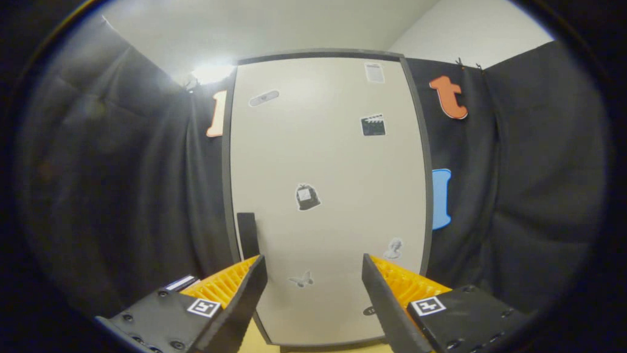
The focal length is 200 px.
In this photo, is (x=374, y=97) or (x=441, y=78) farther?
(x=441, y=78)

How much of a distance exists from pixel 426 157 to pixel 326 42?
7.520 feet

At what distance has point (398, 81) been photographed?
0.34 metres

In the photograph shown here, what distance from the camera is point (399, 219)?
0.32 m

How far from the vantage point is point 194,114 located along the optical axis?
932 millimetres

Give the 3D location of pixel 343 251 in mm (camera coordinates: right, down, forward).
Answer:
(49, 145, 311)

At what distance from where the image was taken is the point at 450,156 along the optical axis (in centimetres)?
72.2

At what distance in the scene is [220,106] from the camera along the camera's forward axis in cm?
95.9

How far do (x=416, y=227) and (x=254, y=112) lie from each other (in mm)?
378

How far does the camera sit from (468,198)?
70.0 cm

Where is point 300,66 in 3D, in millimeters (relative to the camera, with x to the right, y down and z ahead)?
(-28, -250, 337)

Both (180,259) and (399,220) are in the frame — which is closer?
(399,220)

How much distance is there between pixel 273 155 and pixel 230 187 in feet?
0.32

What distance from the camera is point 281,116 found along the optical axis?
0.33 meters

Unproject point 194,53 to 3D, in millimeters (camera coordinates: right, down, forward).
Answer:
(-1476, -1735, 1648)

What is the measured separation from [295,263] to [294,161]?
197 millimetres

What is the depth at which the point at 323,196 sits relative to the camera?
31.7 cm

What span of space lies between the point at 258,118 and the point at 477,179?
3.032 feet

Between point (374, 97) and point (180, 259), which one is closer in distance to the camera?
point (374, 97)

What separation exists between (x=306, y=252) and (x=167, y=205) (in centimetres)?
79.8

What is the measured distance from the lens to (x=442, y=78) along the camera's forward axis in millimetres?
710
